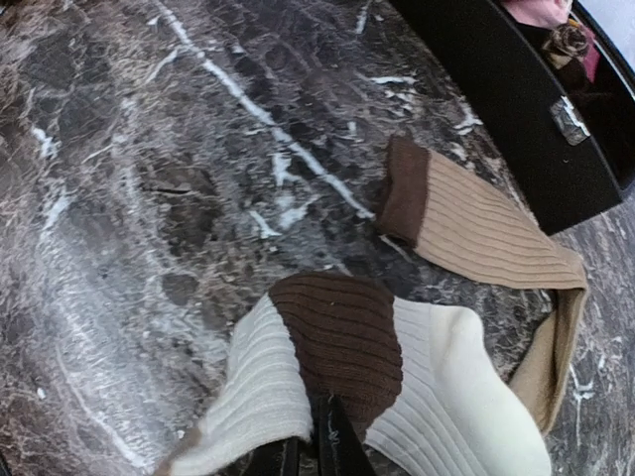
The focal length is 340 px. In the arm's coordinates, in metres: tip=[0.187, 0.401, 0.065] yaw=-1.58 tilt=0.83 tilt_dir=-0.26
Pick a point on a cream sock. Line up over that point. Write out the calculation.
Cream sock: at (451, 392)
Where the gripper would land: (278, 393)
Error right in the image ~ 0.079 m
Error up in the image ~ -0.004 m
Image right, in the arm's axes = (cos(yaw), sin(yaw)) = (cos(-1.58), sin(-1.58)) = (-0.009, -1.000)
Image up, in the arm's axes = (-sin(yaw), cos(yaw)) = (1.000, -0.009)
Move = error right * image right + error up * image up = 0.079 * (-0.009, -1.000) + (-0.004) * (1.000, -0.009) = (-0.005, -0.079) m
New position = tip + move = (0.187, 0.401) + (-0.005, -0.079) = (0.182, 0.322) m
Length of the move = sqrt((-0.005)**2 + (-0.079)**2) = 0.079 m
Lined up before the move (within 0.02 m)? 0.079 >= 0.02, so no
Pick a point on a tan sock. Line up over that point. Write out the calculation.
Tan sock: at (476, 228)
Where the gripper would land: (278, 393)
Error right in the image ~ 0.120 m
Error up in the image ~ 0.089 m
Image right, in the arm's axes = (cos(yaw), sin(yaw)) = (cos(-1.58), sin(-1.58)) = (-0.009, -1.000)
Image up, in the arm's axes = (-sin(yaw), cos(yaw)) = (1.000, -0.009)
Move = error right * image right + error up * image up = 0.120 * (-0.009, -1.000) + 0.089 * (1.000, -0.009) = (0.088, -0.121) m
New position = tip + move = (0.187, 0.401) + (0.088, -0.121) = (0.275, 0.280) m
Length of the move = sqrt(0.088**2 + (-0.121)**2) = 0.150 m
Lined up before the move (within 0.02 m)? 0.150 >= 0.02, so no
